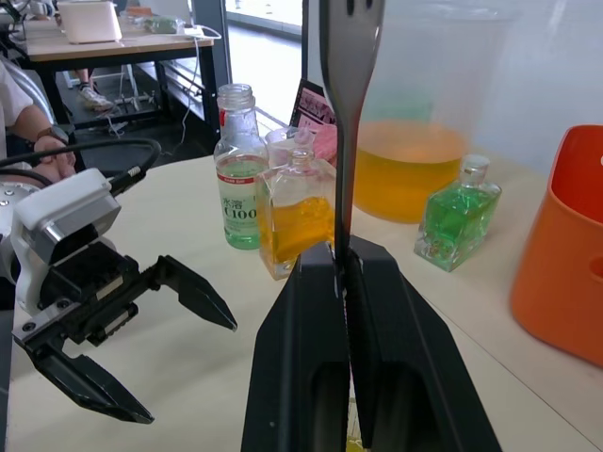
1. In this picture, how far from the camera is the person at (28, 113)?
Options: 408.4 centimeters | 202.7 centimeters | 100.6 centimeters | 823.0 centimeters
100.6 centimeters
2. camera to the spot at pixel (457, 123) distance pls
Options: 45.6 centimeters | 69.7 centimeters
45.6 centimeters
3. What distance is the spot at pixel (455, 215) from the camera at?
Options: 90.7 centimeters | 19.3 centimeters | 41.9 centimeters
41.9 centimeters
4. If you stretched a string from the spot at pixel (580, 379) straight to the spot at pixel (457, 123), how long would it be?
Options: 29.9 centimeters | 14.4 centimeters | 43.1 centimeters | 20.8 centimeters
29.9 centimeters
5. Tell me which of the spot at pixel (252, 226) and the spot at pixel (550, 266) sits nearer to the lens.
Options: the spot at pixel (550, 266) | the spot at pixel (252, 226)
the spot at pixel (550, 266)
